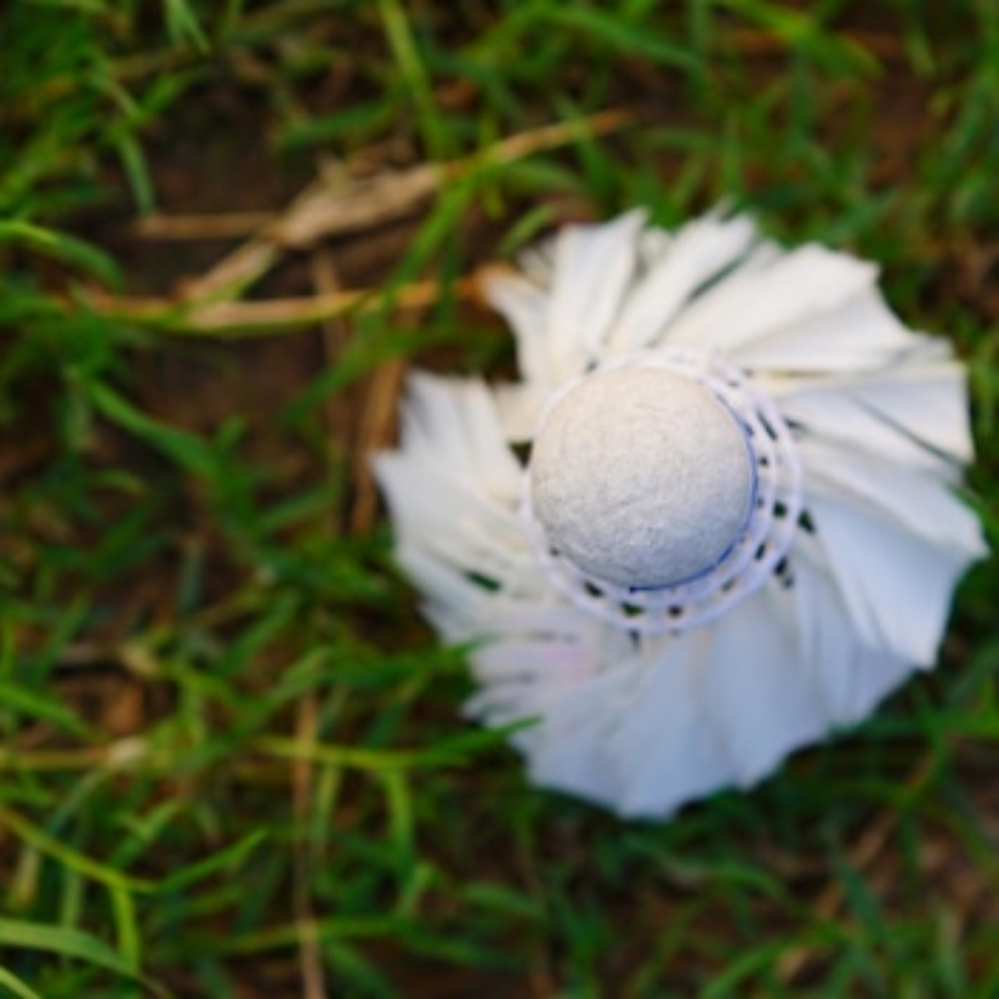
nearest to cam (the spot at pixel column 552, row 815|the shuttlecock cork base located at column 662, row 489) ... The shuttlecock cork base located at column 662, row 489
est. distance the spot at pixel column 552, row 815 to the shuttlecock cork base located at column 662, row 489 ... 10.2 cm
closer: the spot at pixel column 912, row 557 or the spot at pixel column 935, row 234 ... The spot at pixel column 912, row 557
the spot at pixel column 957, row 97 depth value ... 38.4 cm
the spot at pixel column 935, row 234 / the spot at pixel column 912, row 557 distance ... 6.8 cm
